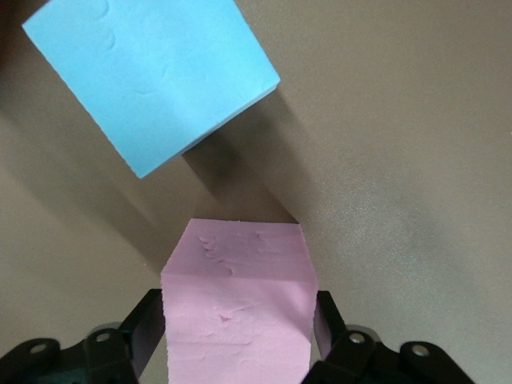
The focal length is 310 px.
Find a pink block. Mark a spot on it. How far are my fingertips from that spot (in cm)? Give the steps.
Where the fingertips would meet: at (239, 312), depth ≈ 16.4 cm
Pink block: at (241, 286), depth ≈ 12.3 cm
Ahead = object depth - fingertip depth = 12.3 - 16.4 = -4.1 cm
Right of the fingertips ≈ 0.3 cm
Down from the fingertips ≈ -2.6 cm
Straight-line distance = √(ahead² + right² + down²) = √((-4.1)² + 0.3² + (-2.6)²) = 4.9 cm
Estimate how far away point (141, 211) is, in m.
0.18
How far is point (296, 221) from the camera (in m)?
0.18
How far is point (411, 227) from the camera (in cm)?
17.8
